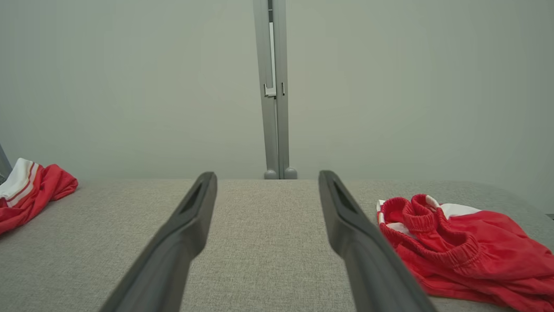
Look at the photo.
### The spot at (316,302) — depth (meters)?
Roughly 0.242 meters.

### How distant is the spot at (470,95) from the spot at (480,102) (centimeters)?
Roughly 3.1 centimeters.

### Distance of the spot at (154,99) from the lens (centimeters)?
Its depth is about 68.4 centimeters.

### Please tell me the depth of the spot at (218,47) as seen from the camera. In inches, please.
Its depth is about 24.8 inches.

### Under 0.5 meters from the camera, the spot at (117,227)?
yes

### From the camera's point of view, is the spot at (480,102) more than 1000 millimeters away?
no

